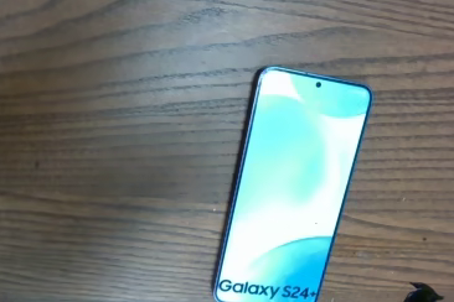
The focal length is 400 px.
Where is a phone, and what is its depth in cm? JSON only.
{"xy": [309, 108], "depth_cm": 24.7}
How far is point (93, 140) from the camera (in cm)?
24.3
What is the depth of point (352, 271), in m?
0.290
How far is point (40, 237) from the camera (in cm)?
25.4
